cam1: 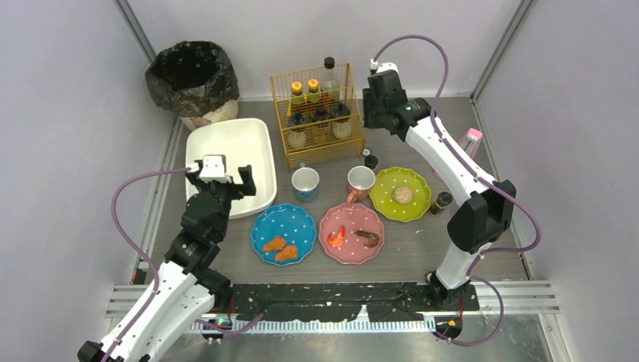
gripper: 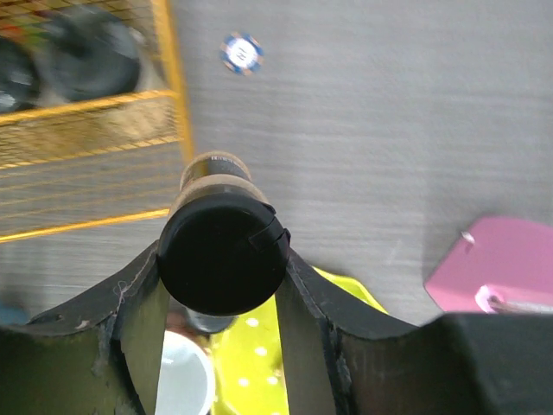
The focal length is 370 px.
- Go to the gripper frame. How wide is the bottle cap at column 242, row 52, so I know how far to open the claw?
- about 41 millimeters
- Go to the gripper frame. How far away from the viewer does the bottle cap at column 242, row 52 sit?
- about 387 millimeters
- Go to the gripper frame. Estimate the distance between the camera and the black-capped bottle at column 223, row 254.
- about 116 millimeters
